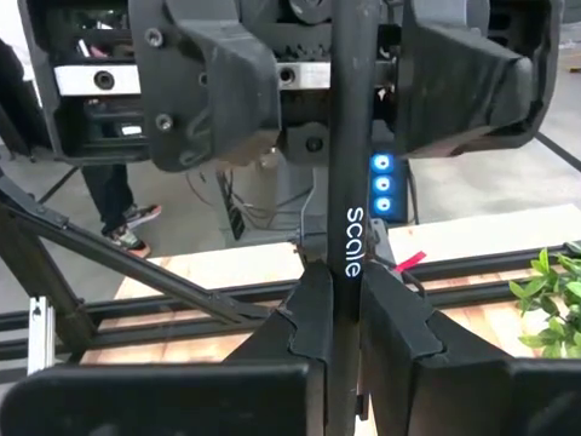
### So how far away from us is the thin black ruler at pixel column 352, row 229 in this picture?
0.093 m.

### Is the spot at column 1, row 189 set back farther from the camera than the spot at column 544, row 284? True or false?
True.

### Is the spot at column 58, row 177 nearer to the point the photo was taken from than the spot at column 82, row 92? True or false?
False.

### Say whether the spot at column 345, row 227 sits closer to the lens than the spot at column 52, row 351 does. True or false?
True.

### From where this photo was taken, how far away is the spot at column 281, row 344?
0.063 m.

### Give me the direct distance from the spot at column 82, row 92 to the thin black ruler at pixel column 352, row 229.
0.101 m.

